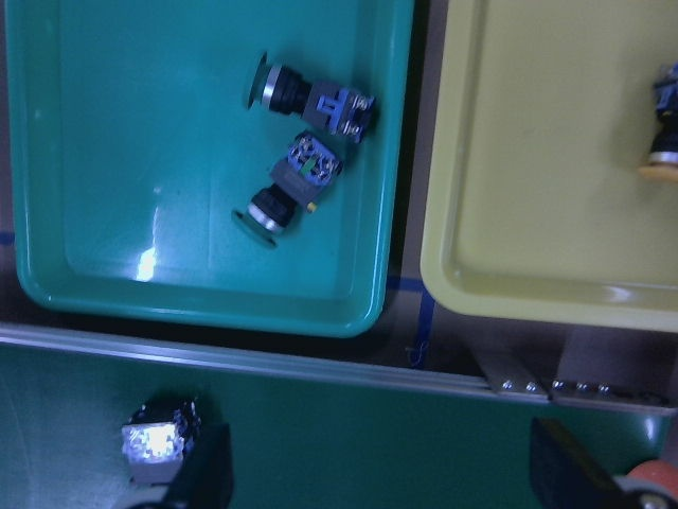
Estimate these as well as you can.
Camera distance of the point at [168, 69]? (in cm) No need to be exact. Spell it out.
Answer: Thirty-one centimetres
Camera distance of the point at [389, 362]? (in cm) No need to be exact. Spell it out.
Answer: Thirty-four centimetres
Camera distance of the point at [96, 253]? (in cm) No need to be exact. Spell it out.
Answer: Thirty-four centimetres
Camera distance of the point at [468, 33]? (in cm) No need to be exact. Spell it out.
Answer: Twenty-seven centimetres
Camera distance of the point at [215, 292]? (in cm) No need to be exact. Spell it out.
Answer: Thirty-three centimetres
